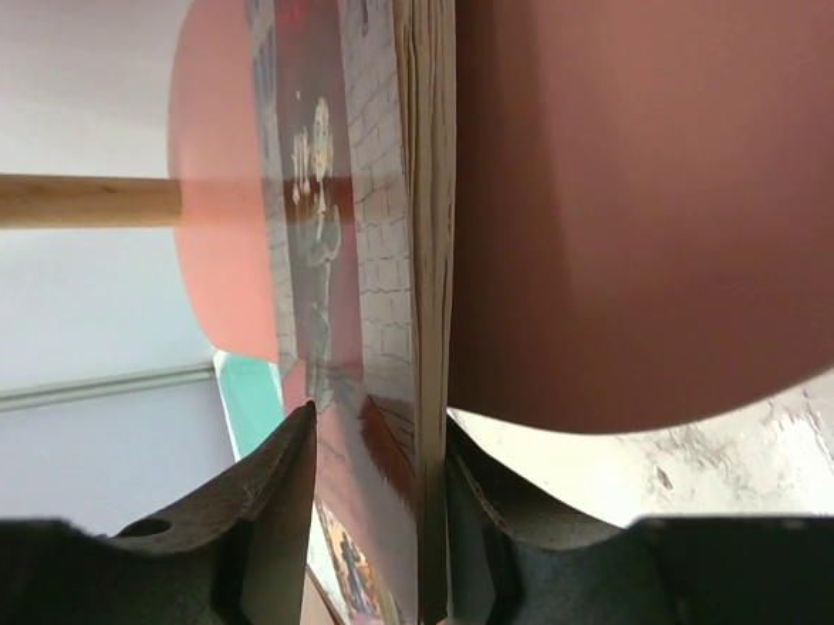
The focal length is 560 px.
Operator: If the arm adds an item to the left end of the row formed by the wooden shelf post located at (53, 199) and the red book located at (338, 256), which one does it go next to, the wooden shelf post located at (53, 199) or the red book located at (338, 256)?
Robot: the wooden shelf post
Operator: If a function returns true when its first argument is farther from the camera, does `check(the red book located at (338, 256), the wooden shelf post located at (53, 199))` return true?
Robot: no
